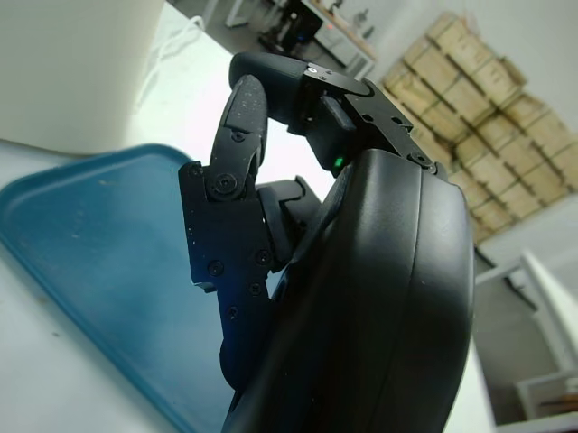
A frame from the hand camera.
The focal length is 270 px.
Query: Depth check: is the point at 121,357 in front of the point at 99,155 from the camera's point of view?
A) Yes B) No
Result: A
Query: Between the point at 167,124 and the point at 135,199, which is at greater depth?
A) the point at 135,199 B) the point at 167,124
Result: B
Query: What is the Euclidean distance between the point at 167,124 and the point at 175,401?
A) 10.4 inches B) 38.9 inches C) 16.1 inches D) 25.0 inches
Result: A
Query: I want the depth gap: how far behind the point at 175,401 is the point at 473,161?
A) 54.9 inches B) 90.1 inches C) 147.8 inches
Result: B
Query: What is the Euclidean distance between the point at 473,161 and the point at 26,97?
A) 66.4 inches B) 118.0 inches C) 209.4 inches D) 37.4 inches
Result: B
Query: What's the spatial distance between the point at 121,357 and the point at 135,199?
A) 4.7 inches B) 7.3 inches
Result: A
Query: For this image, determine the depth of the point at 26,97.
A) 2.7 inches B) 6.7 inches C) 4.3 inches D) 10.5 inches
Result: B
